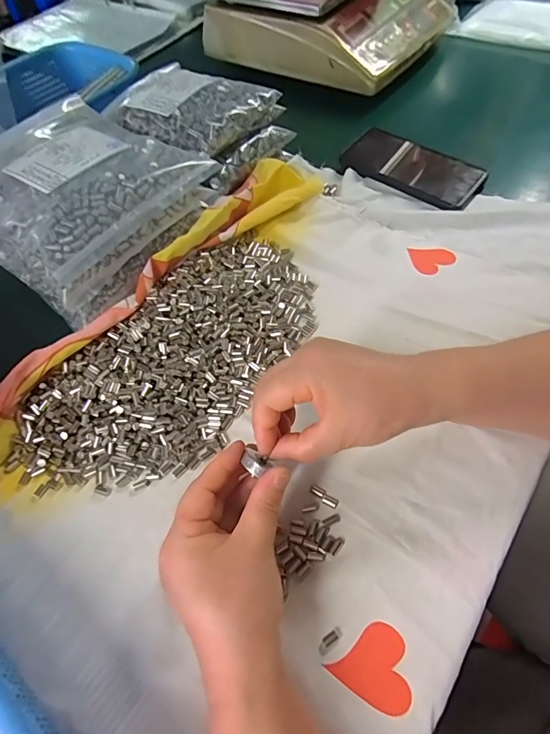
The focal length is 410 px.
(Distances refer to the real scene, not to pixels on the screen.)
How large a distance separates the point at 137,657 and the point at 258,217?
1.320ft

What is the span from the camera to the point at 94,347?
36.7 centimetres

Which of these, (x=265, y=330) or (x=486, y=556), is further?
(x=265, y=330)

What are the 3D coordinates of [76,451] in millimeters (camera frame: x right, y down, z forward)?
(-161, 69, 335)

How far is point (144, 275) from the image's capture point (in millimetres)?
395

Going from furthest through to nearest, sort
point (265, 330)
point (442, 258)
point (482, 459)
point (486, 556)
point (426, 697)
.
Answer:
point (442, 258)
point (265, 330)
point (482, 459)
point (486, 556)
point (426, 697)

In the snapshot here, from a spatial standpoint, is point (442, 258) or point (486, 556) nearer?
point (486, 556)

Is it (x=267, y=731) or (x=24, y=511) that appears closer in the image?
(x=267, y=731)

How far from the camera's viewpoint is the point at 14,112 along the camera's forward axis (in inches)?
28.92

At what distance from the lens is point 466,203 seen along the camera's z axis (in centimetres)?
44.8

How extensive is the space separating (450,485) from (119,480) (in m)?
0.251

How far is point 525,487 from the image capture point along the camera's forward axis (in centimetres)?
29.1

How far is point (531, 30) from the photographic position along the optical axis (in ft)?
2.152

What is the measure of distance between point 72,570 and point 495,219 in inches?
19.88

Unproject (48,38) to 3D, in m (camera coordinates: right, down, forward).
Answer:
(-0.453, -0.657, 0.821)

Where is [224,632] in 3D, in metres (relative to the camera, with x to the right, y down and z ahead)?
(-0.025, 0.135, 0.208)

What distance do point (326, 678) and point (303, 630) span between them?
2.7 centimetres

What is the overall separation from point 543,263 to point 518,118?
283 millimetres

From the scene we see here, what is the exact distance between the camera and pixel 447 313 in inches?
14.97

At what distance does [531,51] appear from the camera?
2.120ft

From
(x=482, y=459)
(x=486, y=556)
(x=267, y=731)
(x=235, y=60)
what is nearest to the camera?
(x=267, y=731)

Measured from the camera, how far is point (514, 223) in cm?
43.3

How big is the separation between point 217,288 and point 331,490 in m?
0.218
